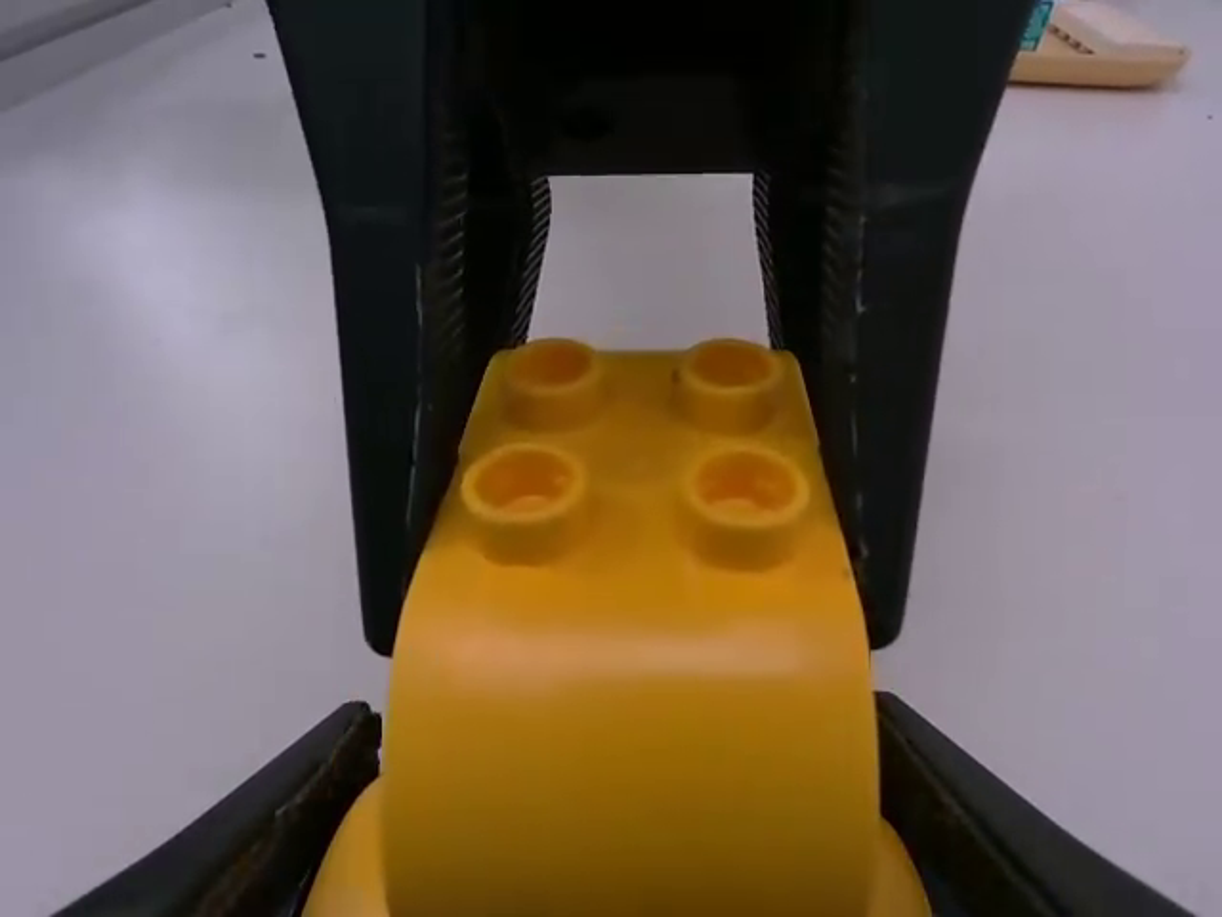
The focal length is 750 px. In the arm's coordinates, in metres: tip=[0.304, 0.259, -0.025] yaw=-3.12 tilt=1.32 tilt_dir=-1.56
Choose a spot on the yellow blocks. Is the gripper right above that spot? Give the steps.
Yellow blocks: at (631, 652)
Spot straight below the gripper: (618, 742)
Gap right in the picture ≈ 0.000 m
Gap up in the picture ≈ -0.017 m, ignoring height (the point only appears above the landing spot because of the viewpoint)
Picture right, in the arm's axes = (cos(yaw), sin(yaw)) = (cos(-3.12), sin(-3.12)) = (-1.000, -0.022)
Picture up, in the arm's axes = (-sin(yaw), cos(yaw)) = (0.022, -1.000)
Move = gap right × picture right + gap up × picture up = 0.000 × (-1.000, -0.022) + (-0.017) × (0.022, -1.000) = (0.000, 0.017) m
New position = tip + move = (0.304, 0.259) + (0.000, 0.017) = (0.304, 0.276) m
Length of the move = √(0.000² + 0.017²) = 0.017 m
Lined up (within 0.02 m)? 0.017 < 0.02, so yes
